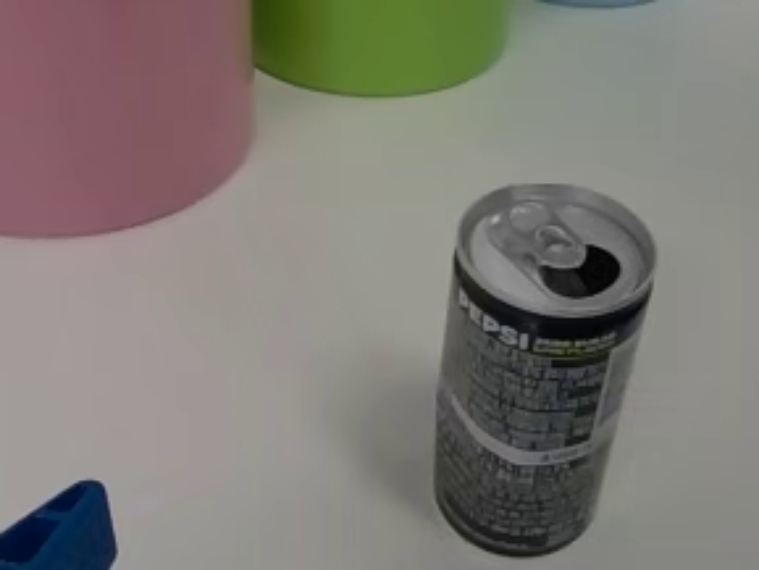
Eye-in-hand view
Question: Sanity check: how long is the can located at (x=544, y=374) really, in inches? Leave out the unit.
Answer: 4.3

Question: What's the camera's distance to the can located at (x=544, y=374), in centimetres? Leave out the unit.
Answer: 26.0

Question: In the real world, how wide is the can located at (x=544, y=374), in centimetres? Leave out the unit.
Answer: 5.1

